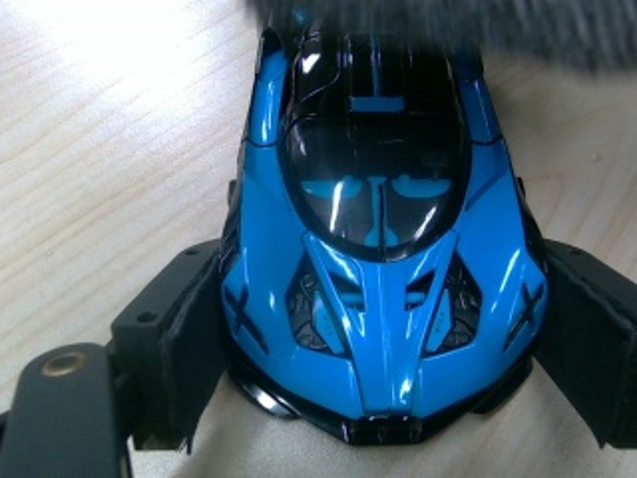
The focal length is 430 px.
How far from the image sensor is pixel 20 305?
11.1cm

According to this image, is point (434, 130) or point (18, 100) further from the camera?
point (18, 100)

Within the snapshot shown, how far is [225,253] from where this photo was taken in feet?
0.275

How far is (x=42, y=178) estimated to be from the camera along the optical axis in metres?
0.131

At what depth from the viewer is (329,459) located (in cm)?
9.2

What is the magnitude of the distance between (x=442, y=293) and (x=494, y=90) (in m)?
0.099

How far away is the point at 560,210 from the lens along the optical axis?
121 millimetres

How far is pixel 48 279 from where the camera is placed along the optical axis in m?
0.115

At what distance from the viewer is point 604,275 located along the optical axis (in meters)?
0.072

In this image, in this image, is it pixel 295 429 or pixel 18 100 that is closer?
pixel 295 429

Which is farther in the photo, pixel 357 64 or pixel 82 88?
pixel 82 88

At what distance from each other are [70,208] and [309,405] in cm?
9.4

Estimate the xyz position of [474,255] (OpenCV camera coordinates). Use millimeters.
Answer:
(29, 3, 78)

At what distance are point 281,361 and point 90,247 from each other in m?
0.073

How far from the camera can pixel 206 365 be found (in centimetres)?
7.6

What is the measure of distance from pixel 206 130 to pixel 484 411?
0.112 m

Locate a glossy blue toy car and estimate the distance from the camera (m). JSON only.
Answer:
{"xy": [377, 247], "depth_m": 0.079}

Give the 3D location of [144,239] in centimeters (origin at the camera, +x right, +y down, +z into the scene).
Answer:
(-4.7, 0.0, 12.0)
